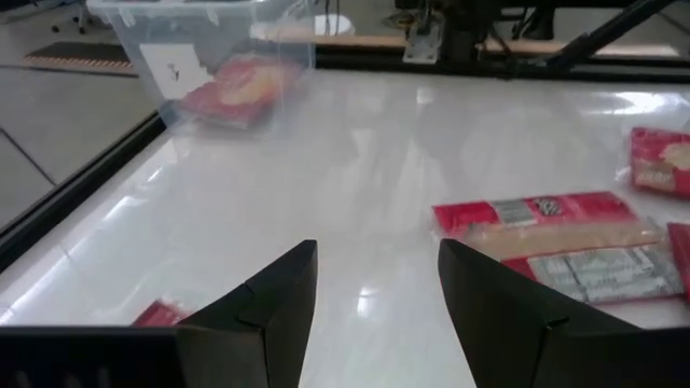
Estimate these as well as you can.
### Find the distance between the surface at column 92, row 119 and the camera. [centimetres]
224 cm

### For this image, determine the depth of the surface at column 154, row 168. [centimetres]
37 cm

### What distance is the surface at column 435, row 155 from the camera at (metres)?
0.37 m

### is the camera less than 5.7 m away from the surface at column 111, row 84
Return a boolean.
true

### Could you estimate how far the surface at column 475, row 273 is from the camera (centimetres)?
8 cm

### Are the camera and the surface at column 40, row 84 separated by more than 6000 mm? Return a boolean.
false

